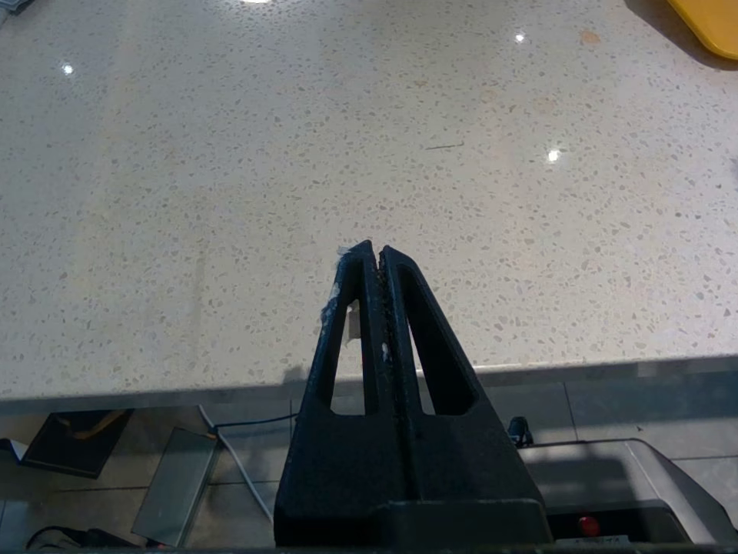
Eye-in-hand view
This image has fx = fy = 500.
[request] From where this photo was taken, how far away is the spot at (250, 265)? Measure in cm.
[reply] 29.7 cm
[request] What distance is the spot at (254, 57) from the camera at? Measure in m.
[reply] 0.371 m
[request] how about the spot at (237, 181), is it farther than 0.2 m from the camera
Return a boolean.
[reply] True
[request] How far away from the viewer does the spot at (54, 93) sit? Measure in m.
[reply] 0.357 m
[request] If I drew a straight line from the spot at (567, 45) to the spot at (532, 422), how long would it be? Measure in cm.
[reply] 96.5 cm
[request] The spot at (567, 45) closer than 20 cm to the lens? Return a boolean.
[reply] False
